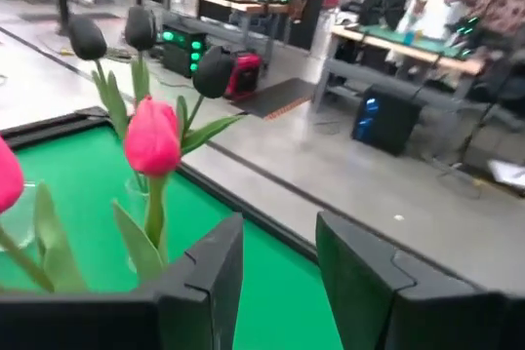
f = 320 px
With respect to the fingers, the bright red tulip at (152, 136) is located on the left.
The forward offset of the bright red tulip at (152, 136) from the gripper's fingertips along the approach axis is 7 centimetres.
